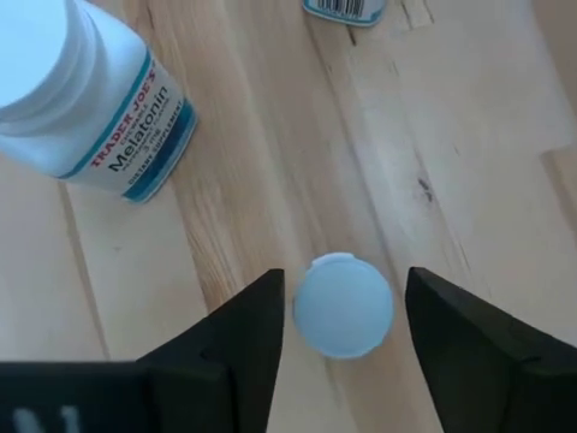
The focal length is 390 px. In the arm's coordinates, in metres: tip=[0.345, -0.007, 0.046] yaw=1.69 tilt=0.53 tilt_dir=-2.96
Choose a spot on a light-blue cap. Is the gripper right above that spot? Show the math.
Light-blue cap: pixel (343, 306)
Where the gripper would land: (350, 287)
Gap right in the picture ≈ -0.003 m
Gap up in the picture ≈ -0.005 m
Picture right, in the arm's axes = (cos(yaw), sin(yaw)) = (cos(1.69), sin(1.69)) = (-0.119, 0.993)
Picture up, in the arm's axes = (-sin(yaw), cos(yaw)) = (-0.993, -0.119)
Move = gap right * picture right + gap up * picture up = -0.003 * (-0.119, 0.993) + (-0.005) * (-0.993, -0.119) = (0.005, -0.002) m
Target = tip + move = (0.345, -0.007) + (0.005, -0.002) = (0.350, -0.009) m
Length of the move = sqrt(0.005^2 + (-0.002)^2) = 0.005 m
Lined up (within 0.02 m)? 0.005 < 0.02, so yes
